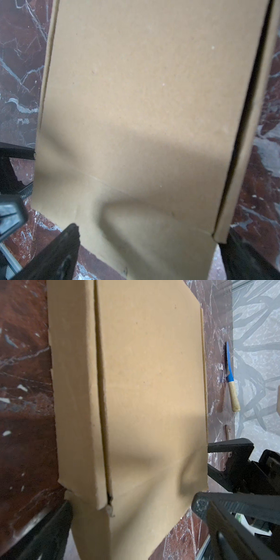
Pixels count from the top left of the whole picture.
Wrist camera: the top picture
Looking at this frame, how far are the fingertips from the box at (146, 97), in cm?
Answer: ~7.3 centimetres
